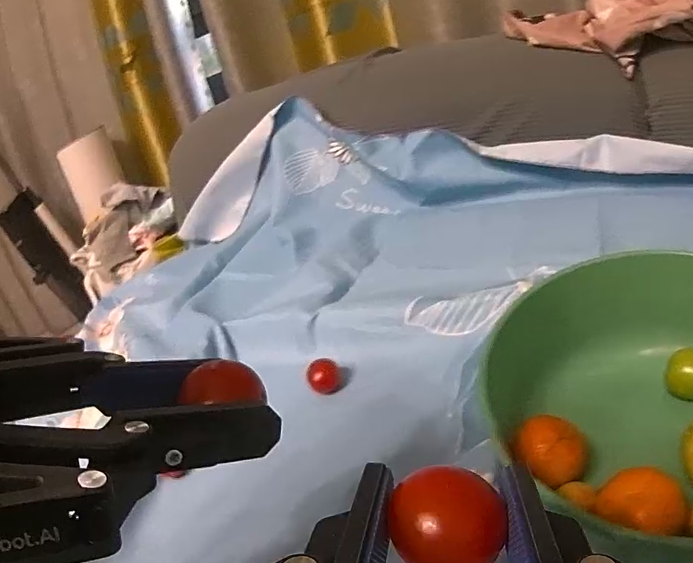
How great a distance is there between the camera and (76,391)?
0.15 metres

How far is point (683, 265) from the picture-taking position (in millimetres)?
251

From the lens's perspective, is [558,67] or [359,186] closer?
[558,67]

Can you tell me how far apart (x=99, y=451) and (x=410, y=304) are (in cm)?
30.8

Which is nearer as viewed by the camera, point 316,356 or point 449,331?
point 449,331

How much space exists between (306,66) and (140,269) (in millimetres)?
624

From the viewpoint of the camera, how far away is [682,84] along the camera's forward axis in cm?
46.4

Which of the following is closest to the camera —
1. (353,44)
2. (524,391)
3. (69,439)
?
(69,439)

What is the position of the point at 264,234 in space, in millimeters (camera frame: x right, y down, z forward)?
(-116, -67, 672)

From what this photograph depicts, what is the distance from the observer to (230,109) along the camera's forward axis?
2.624 feet

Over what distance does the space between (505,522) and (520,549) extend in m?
0.02

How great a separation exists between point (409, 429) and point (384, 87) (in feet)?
1.64

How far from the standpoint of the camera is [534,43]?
572mm

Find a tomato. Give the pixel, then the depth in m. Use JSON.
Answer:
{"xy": [447, 523], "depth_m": 0.093}

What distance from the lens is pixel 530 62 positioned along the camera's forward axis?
0.57 meters

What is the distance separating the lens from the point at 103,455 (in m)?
0.10

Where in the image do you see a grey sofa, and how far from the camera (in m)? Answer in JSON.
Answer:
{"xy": [450, 74], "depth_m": 0.614}

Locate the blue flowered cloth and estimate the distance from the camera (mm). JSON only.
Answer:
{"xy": [607, 207], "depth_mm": 479}

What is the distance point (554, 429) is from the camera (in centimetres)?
22.8

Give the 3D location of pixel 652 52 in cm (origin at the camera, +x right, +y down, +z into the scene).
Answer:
(37.5, -32.2, 49.1)
